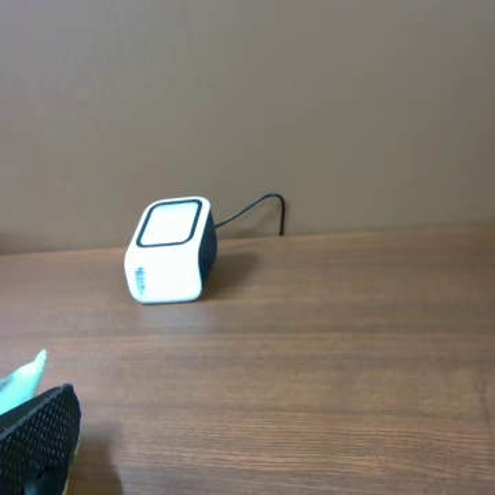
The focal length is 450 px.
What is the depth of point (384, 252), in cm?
56.0
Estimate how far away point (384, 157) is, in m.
0.582
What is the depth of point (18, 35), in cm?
57.8
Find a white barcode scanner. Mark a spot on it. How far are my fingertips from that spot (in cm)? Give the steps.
Where the fingertips would meet: pixel (292, 409), depth: about 9.5 cm
White barcode scanner: pixel (173, 246), depth: about 50.5 cm
Ahead = object depth - fingertip depth = 50.5 - 9.5 = 41.0 cm
Right of the fingertips: about -13.4 cm
Down from the fingertips: about -3.4 cm
Distance = sqrt(ahead^2 + right^2 + down^2) = sqrt(41.0^2 + (-13.4)^2 + (-3.4)^2) = 43.3 cm
